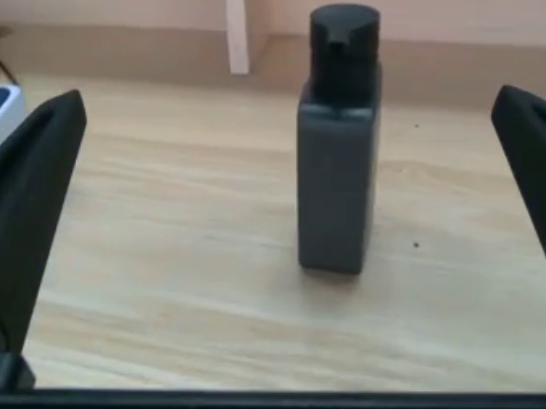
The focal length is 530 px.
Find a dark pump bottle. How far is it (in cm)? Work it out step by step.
Location: (340, 102)
Opposite edges: (298, 136), (375, 140)
Apparent span = √((375 − 298)² + (140 − 136)²) = 77 px
Real span ≈ 3.3 cm
Distance = focal length × real span ÷ apparent span = 530 × 3.3 ÷ 77 = 22.7 cm
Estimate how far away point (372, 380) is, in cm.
23.5
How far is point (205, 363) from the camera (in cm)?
24.8
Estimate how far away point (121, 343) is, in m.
0.261
